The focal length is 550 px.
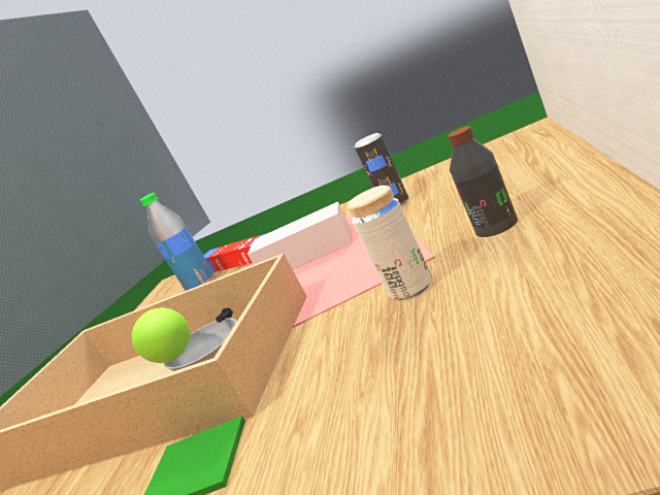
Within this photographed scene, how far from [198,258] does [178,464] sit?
0.570m

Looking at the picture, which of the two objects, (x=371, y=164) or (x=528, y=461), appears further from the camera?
(x=371, y=164)

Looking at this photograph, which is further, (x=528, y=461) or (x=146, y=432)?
(x=146, y=432)

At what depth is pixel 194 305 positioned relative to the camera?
851mm

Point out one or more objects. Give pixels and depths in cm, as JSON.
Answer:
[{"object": "tile", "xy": [198, 462], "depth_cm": 54.2}, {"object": "bottle", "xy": [176, 244], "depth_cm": 105.6}, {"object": "jar", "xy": [390, 242], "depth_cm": 63.2}]

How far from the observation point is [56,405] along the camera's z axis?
2.686ft

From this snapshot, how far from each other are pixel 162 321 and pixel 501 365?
1.463 ft

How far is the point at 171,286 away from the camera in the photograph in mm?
1252

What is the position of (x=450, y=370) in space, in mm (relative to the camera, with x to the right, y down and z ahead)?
(110, 112, 497)

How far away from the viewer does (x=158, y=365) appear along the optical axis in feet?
2.732

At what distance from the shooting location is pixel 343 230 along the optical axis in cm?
93.0

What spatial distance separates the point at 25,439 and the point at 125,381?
0.187 metres

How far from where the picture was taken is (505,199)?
0.701 meters

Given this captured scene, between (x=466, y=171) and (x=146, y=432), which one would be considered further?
(x=466, y=171)

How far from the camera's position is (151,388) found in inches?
23.30

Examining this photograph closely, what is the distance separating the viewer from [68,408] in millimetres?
629

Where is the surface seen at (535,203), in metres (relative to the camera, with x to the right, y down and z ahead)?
(0.281, -0.060, 0.741)
